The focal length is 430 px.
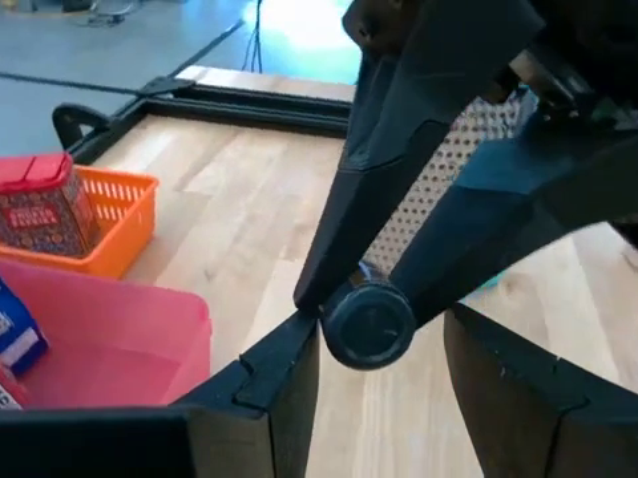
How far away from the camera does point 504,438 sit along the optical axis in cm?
7.3

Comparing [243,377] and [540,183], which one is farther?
[540,183]

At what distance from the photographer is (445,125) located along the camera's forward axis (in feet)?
0.284

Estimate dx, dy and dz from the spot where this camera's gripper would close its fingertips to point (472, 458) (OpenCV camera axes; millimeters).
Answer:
(81, 118, 154)

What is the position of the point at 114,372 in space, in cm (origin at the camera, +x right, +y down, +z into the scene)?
(-14.2, 9.3, 30.6)

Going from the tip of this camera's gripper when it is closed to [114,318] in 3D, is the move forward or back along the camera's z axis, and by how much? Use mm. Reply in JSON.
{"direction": "forward", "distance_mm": 189}

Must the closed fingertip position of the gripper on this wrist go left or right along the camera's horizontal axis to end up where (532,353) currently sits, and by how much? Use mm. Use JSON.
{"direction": "right", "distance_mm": 22}

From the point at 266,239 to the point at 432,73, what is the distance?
342 mm

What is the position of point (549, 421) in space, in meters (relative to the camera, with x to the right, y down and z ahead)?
(0.033, 0.026, 0.059)

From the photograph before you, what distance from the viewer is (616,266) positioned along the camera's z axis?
1.297 feet

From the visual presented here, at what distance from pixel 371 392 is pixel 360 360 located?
0.743ft

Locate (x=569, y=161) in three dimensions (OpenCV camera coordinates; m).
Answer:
(0.054, -0.017, 0.090)

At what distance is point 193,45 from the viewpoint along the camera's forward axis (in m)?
3.176

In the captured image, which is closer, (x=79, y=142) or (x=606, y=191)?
(x=606, y=191)

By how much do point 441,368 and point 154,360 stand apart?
208 millimetres

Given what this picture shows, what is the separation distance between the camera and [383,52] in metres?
0.111

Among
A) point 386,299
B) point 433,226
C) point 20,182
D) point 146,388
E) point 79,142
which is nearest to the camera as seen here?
point 386,299

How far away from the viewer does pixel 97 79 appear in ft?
8.855

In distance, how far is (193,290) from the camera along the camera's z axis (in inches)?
14.40

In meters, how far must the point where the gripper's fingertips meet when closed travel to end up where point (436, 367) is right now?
0.228

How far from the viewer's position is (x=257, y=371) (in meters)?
0.071

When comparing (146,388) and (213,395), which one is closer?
(213,395)

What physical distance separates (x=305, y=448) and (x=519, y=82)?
0.108m

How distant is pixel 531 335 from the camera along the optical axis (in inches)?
13.17

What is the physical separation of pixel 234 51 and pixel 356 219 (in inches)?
132.40

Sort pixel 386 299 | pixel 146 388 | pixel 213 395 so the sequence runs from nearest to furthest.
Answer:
pixel 213 395, pixel 386 299, pixel 146 388

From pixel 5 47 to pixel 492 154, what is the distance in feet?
12.713
